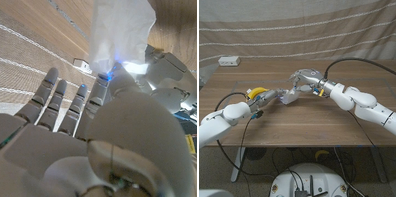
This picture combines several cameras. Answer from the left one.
Question: In terms of distance from the camera, by what margin does the spot at <51, 47> exceed the spot at <62, 17>? Answer in a sentence.
Answer: The spot at <51, 47> sits 0.241 metres further back.

Question: what depth is the spot at <39, 25> at
Answer in a sentence.
Answer: It's 0.408 metres away.

Question: How far into the scene is the spot at <6, 61>, counting from the camera? Answer in a sentence.
Answer: The spot at <6, 61> sits about 0.413 metres away.

Question: What is the distance between the camera and the spot at <57, 64>? Answer in a sentence.
Answer: The depth is 0.622 metres.

Question: Distance between the spot at <39, 25> and the spot at <6, 61> please
Tell me briefly.
Answer: Just about 0.177 metres.

Question: How far away from the viewer does the spot at <195, 34> sit? Tell me briefly.
Answer: About 0.283 metres.

Question: The spot at <29, 36> — depth? Tell me briefly.
Answer: 0.470 metres or so.

Question: Distance, the spot at <51, 47> to the spot at <195, 34>? Tell me briefly.
Answer: About 0.513 metres.

